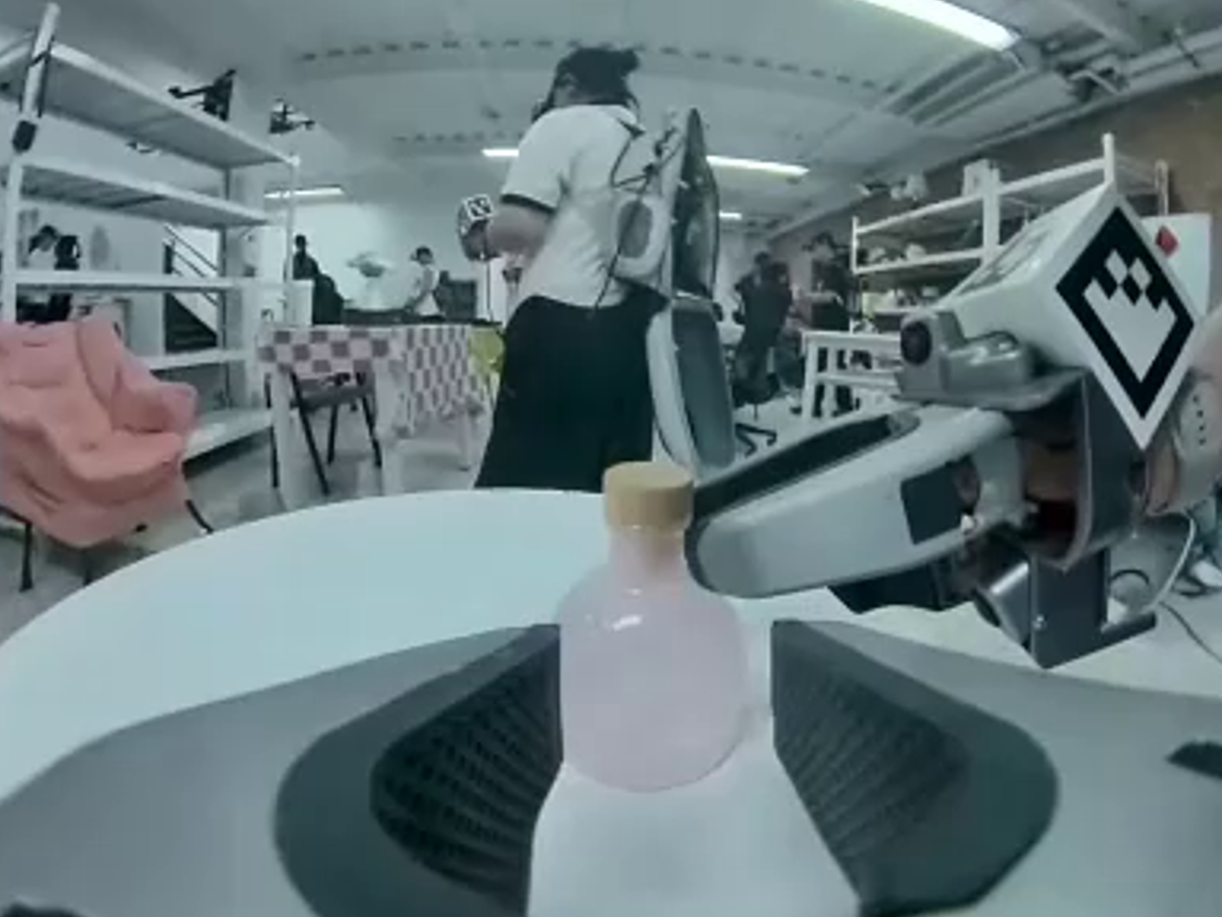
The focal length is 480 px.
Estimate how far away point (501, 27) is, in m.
2.792
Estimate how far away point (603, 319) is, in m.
0.991
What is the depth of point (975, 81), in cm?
282.8
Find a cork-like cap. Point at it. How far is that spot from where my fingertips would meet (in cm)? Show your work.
Where the fingertips would meet: pixel (705, 613), depth ≈ 11.0 cm
Cork-like cap: pixel (647, 491), depth ≈ 14.2 cm
Ahead = object depth − fingertip depth = 14.2 − 11.0 = 3.2 cm
Right of the fingertips ≈ -1.5 cm
Down from the fingertips ≈ -2.4 cm
Total distance = √(ahead² + right² + down²) = √(3.2² + (-1.5)² + (-2.4)²) = 4.3 cm
